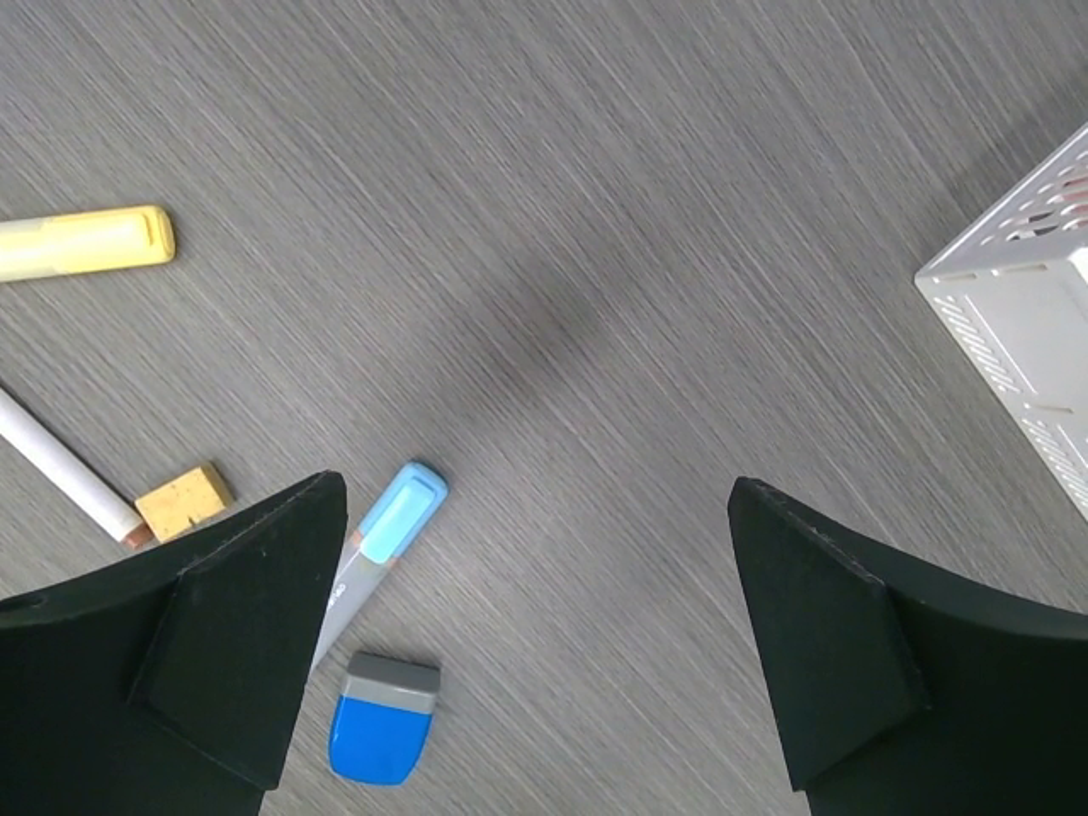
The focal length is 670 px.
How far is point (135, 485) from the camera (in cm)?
29.4
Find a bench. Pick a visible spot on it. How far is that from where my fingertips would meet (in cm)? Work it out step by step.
Where the fingertips would meet: at (534, 487), depth: about 14.9 cm
Bench: at (595, 255), depth: about 30.7 cm
Forward = object depth - fingertip depth = 30.7 - 14.9 = 15.8 cm
Right of the fingertips: about 2.5 cm
Down from the fingertips: about -8.8 cm
Distance = sqrt(forward^2 + right^2 + down^2) = sqrt(15.8^2 + 2.5^2 + (-8.8)^2) = 18.3 cm
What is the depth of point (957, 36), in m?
0.32
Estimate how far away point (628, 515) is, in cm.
32.2
